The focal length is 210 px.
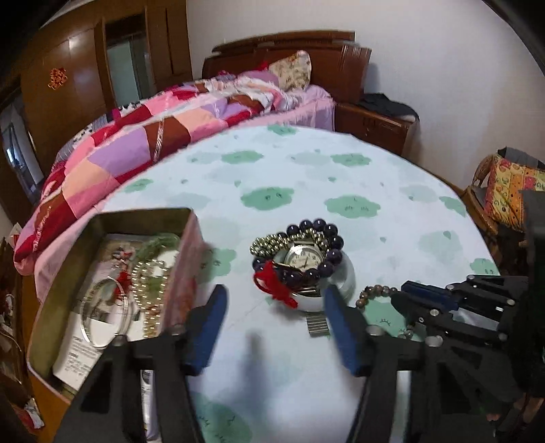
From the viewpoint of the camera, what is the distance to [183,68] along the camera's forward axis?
226.0 cm

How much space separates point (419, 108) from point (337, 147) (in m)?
1.427

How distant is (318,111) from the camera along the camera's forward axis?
3.750ft

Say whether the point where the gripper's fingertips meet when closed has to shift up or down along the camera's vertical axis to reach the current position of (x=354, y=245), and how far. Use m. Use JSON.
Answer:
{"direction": "up", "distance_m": 0.024}

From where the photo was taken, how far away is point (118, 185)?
578 millimetres

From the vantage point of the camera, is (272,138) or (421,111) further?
(421,111)

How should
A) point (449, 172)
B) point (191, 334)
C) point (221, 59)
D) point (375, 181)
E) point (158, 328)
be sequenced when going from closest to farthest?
point (191, 334), point (158, 328), point (375, 181), point (449, 172), point (221, 59)

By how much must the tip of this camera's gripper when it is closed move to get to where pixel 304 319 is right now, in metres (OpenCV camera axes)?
(0.024, 0.033, 0.028)

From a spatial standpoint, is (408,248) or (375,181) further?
(375,181)

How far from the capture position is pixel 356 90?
1144 mm

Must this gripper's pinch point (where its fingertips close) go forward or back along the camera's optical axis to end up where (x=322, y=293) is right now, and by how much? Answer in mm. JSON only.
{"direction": "forward", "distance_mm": 25}

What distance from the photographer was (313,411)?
0.106 metres

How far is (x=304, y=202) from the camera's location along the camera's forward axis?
0.833 feet

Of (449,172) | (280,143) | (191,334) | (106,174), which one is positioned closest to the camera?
(191,334)

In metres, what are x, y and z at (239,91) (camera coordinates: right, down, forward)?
(-0.217, -0.886, 1.060)

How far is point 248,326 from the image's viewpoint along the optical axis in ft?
0.508

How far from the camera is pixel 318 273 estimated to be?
157 mm

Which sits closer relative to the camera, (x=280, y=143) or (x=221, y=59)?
(x=280, y=143)

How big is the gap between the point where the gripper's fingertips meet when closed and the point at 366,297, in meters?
0.089

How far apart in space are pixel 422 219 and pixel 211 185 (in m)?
0.295

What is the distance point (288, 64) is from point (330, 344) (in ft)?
5.768

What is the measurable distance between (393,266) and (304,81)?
1.527m

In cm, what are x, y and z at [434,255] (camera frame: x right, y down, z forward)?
(18.1, 2.4, 18.6)

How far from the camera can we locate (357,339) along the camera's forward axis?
72 millimetres

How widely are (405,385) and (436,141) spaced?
172.8cm

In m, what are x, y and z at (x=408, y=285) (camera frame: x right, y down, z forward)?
(0.119, 0.045, 0.155)

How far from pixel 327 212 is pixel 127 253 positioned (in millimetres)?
238
